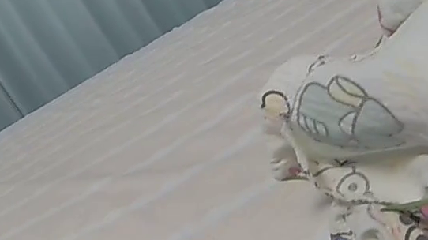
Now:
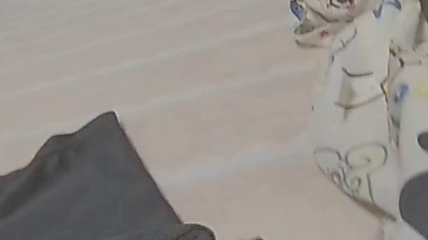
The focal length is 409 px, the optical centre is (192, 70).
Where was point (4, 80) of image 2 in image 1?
out of view
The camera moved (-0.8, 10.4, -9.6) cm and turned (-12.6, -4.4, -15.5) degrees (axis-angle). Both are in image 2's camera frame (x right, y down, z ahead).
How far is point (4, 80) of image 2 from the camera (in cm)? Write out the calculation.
Match in image 1: out of view, so can't triangulate
Depth by eye: about 40.8 cm
